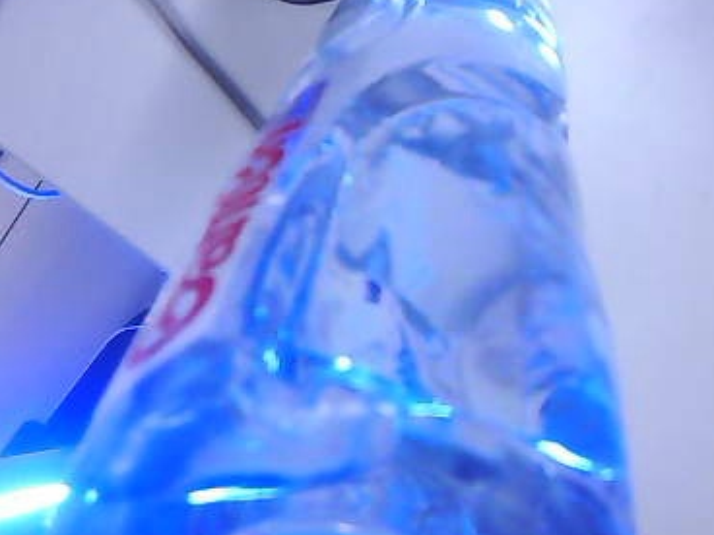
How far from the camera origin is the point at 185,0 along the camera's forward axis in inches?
15.35

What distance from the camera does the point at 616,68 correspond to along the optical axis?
34.3cm

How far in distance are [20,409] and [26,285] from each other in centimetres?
15.8

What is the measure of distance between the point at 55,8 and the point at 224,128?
9.9cm

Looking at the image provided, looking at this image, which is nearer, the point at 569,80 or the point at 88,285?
the point at 569,80

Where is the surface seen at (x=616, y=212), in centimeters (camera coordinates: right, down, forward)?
(10.3, -2.2, 34.4)

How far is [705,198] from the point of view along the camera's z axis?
0.335m

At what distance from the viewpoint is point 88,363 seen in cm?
117.7

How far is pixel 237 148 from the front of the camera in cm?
38.3

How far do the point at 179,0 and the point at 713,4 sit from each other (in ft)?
0.746

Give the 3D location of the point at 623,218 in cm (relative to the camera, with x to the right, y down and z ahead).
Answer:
(10.6, -1.9, 34.3)

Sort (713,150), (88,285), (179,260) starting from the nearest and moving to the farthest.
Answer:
1. (713,150)
2. (179,260)
3. (88,285)

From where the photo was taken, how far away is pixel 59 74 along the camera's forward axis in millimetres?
404

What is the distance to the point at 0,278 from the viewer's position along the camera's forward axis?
1.208m

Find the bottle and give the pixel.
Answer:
(396, 369)

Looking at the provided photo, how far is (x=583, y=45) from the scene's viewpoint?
34.7 centimetres

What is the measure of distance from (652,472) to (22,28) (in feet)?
1.089

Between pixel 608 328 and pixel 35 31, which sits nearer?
pixel 608 328
